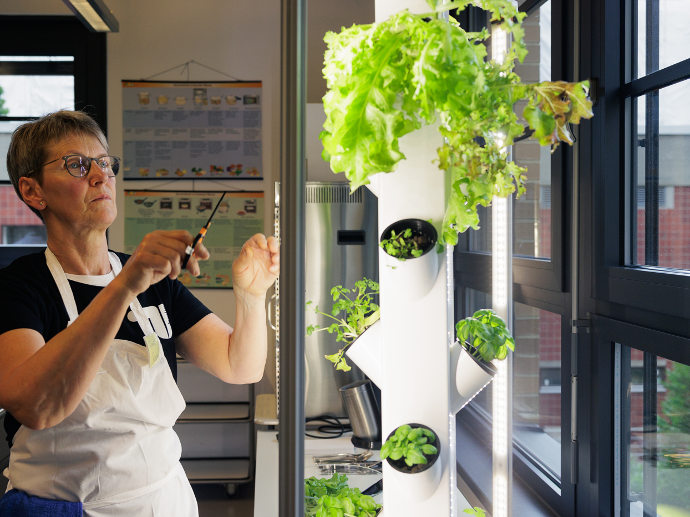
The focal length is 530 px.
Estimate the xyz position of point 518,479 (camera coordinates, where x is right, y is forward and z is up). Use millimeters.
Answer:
(621, 1905, -793)

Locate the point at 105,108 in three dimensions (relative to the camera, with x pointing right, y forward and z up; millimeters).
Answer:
(-1458, 3165, 913)

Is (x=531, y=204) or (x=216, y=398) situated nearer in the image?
(x=531, y=204)

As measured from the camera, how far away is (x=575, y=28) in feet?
4.94

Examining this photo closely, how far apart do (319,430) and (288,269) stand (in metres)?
1.69

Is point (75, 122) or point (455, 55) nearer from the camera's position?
point (455, 55)

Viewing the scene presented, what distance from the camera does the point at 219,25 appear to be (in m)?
3.22

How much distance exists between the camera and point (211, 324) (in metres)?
1.26

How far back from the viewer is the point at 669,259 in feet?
4.25

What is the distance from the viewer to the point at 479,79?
0.65 meters

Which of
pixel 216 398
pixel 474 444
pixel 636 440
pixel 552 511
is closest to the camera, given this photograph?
pixel 636 440

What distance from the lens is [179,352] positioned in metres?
1.30

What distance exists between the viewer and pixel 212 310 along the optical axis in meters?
3.27

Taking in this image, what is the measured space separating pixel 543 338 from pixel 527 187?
1.84 ft

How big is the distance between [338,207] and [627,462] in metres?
1.40

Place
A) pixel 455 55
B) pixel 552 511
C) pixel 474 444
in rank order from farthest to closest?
pixel 474 444 > pixel 552 511 > pixel 455 55

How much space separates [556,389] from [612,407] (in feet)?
1.13

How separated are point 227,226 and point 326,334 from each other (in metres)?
1.29

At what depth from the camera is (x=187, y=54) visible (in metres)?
3.20

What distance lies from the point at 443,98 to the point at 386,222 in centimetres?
22

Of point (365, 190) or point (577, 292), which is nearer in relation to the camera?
point (577, 292)

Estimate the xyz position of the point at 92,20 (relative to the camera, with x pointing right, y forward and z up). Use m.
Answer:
(-1.17, 2.42, 1.11)

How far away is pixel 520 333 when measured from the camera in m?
2.05
